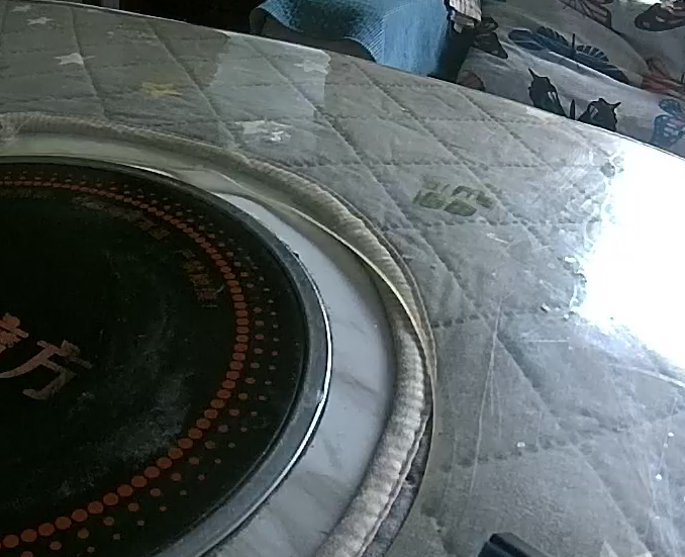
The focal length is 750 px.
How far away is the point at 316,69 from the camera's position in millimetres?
452

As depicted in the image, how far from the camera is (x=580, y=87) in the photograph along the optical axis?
4.653 ft

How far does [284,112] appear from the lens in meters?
0.38

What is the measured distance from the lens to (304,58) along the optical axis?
0.47 m

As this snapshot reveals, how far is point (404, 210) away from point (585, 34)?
1.40m

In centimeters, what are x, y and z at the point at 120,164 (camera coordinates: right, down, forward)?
(-9.4, -5.1, 30.8)

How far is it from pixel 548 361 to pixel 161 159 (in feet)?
0.61

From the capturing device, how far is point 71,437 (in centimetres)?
17.4

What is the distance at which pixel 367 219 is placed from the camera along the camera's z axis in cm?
28.7

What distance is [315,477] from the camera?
17.6 cm

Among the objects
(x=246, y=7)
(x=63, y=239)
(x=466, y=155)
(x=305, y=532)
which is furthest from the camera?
(x=246, y=7)

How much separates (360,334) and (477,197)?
11.7 cm

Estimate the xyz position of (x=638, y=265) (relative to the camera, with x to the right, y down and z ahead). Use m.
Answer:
(0.124, -0.008, 0.293)

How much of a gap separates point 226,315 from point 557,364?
105 millimetres

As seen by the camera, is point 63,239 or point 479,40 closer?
point 63,239

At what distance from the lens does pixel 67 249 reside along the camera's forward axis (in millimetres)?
247

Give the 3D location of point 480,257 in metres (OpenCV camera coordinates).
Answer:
(0.052, -0.008, 0.275)

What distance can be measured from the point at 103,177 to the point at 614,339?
210mm

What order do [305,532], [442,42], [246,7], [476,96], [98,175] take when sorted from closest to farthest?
[305,532], [98,175], [476,96], [442,42], [246,7]

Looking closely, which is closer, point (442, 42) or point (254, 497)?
point (254, 497)

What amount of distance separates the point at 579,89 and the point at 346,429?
4.541ft

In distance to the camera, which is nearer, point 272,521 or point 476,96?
point 272,521

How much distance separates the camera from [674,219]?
34.0cm
